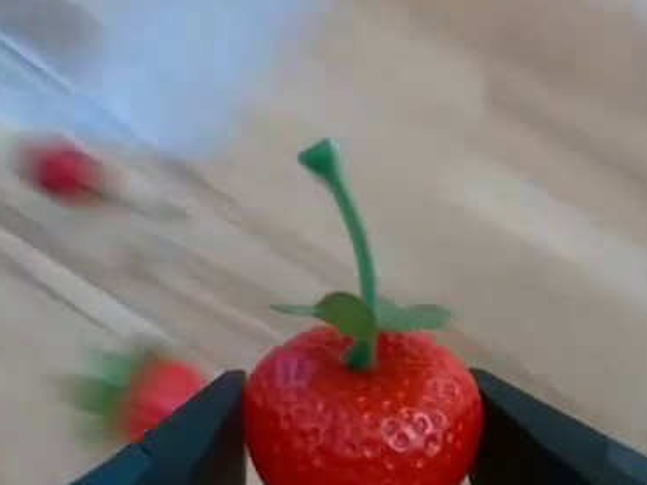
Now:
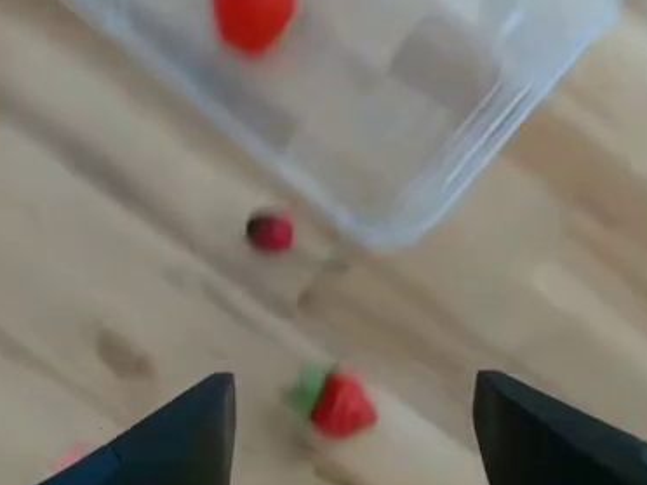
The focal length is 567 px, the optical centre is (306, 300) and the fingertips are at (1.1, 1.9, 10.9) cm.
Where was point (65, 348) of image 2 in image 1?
out of view
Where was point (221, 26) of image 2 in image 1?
out of view
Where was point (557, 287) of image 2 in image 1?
[499, 201]
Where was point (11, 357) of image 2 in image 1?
out of view
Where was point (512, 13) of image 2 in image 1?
out of view
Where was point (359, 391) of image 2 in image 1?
[194, 379]
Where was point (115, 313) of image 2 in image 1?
out of view
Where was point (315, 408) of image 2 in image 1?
[125, 406]
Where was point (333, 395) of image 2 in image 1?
[151, 386]
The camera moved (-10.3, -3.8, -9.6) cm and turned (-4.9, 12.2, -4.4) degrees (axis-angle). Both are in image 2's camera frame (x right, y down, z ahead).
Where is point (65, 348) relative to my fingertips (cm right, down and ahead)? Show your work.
In image 1: out of view, so can't triangulate
Depth by eye ≈ 29.5 cm
Right of the camera = (x − centre x) × depth / focal length = (65 − 306) × 29.5 / 567 = -12.5 cm
Down from the camera = (y − centre y) × depth / focal length = (348 − 300) × 29.5 / 567 = 2.5 cm
Offset = (right, down, depth) − fingertips = (-12.5, 2.5, 29.5) − (1.1, 1.9, 10.9) = (-13.6, 0.6, 18.6) cm
Would closing now pinch that exact spot? no
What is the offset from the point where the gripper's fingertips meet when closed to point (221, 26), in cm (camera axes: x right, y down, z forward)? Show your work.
In image 1: out of view, so can't triangulate
Depth by eye ≈ 27.3 cm
Right of the camera = (x − centre x) × depth / focal length = (221 − 306) × 27.3 / 567 = -4.1 cm
Down from the camera = (y − centre y) × depth / focal length = (26 − 300) × 27.3 / 567 = -13.2 cm
Offset = (right, down, depth) − fingertips = (-4.1, -13.2, 27.3) − (1.1, 1.9, 10.9) = (-5.2, -15.1, 16.4) cm
Would closing now pinch that exact spot? no
